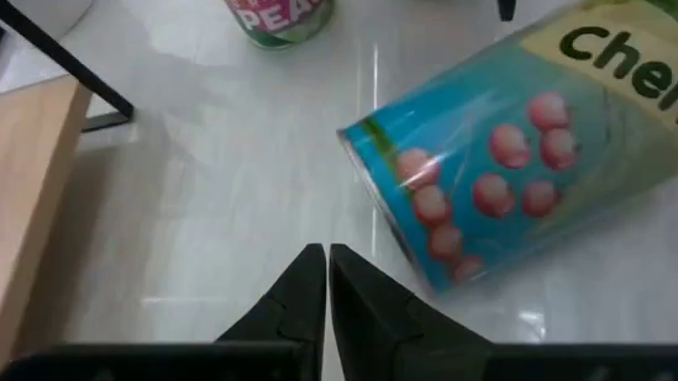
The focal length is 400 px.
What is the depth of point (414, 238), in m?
0.117
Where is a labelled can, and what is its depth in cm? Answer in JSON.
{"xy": [535, 137], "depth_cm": 10.7}
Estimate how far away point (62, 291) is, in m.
0.231
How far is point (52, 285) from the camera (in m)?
0.235
